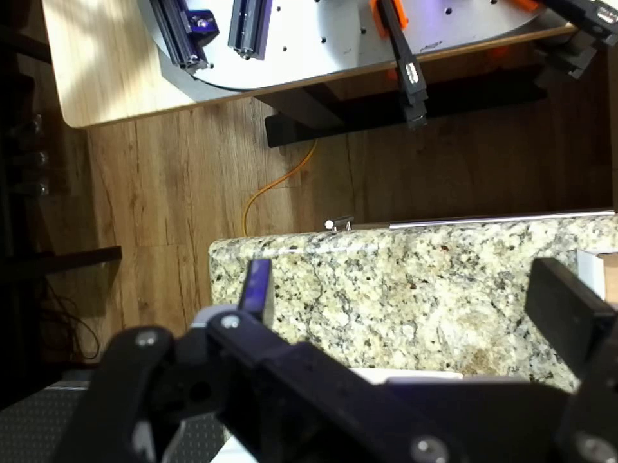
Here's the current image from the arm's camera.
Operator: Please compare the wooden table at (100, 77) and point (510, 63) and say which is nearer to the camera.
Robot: The wooden table at (100, 77).
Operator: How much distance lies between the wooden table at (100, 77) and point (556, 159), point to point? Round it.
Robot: About 101 centimeters.
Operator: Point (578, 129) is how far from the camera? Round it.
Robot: About 111 centimeters.
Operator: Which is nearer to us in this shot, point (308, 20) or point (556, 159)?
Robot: Point (308, 20).
